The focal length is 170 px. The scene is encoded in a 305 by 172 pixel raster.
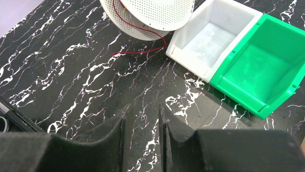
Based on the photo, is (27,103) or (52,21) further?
(52,21)

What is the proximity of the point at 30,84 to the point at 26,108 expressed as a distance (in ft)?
0.225

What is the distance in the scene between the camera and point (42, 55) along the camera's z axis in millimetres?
470

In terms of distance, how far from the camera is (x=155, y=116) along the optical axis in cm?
35.5

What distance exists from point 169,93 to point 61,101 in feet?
0.851

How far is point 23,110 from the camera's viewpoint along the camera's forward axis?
0.401m

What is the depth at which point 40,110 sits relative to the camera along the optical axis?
39.4 centimetres

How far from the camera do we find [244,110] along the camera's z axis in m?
0.337

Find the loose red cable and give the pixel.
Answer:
(138, 52)

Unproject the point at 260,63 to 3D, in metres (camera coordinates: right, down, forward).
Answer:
(0.251, -0.052, 0.377)

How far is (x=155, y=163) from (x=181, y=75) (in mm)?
201

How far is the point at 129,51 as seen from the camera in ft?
1.438

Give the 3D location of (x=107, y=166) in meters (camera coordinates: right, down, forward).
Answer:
(-0.021, 0.038, 0.078)

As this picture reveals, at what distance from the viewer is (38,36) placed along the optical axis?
50.5 centimetres

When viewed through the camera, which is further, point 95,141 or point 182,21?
point 182,21

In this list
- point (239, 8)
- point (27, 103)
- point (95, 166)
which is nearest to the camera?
point (95, 166)

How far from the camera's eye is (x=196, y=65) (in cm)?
35.0

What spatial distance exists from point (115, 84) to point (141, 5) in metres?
0.191
